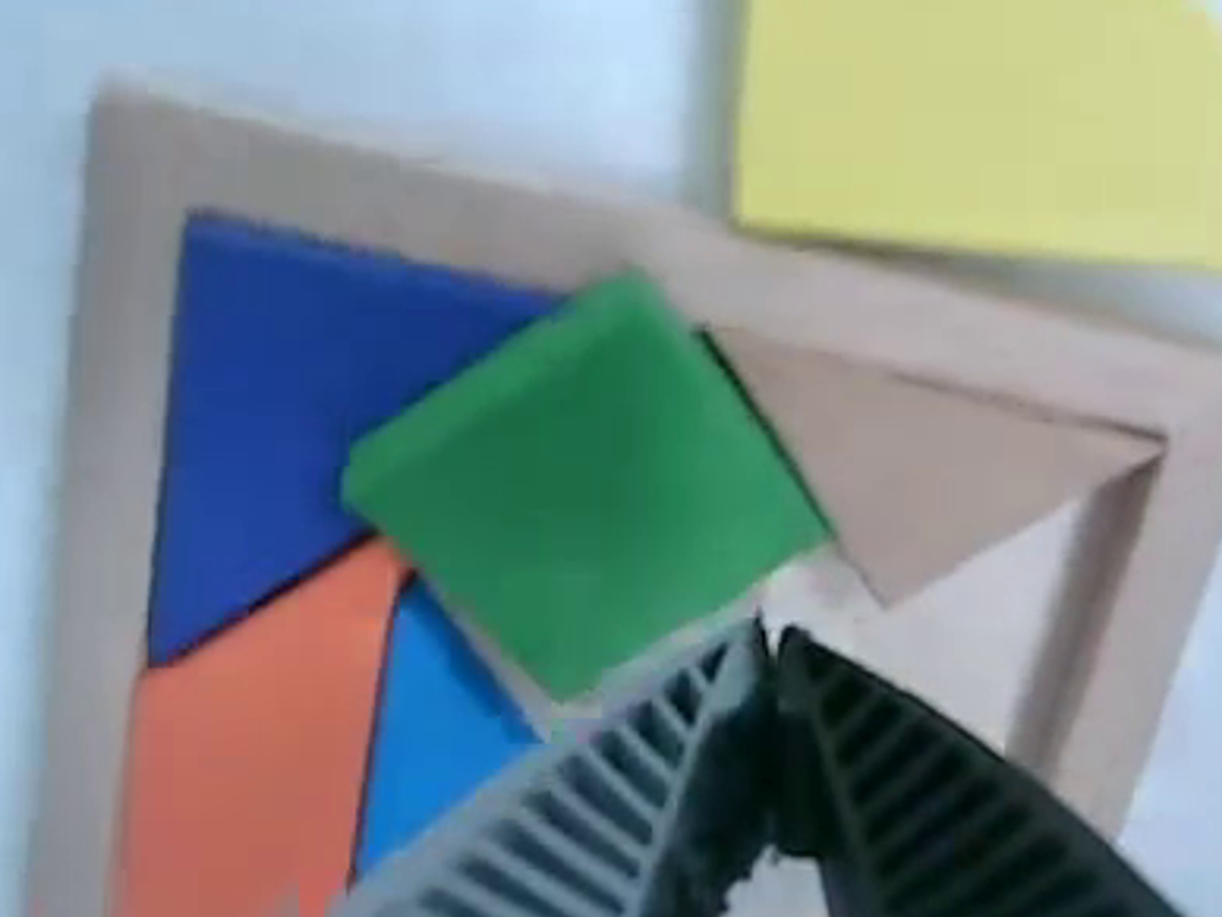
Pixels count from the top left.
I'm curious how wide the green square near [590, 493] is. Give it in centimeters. roughly 3.6 cm
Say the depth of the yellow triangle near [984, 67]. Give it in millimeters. roughly 134 mm
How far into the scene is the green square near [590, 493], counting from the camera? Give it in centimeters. roughly 14.1 cm
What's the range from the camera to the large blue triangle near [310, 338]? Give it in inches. roughly 5.5 in
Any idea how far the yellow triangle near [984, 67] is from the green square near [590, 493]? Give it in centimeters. roughly 5.6 cm
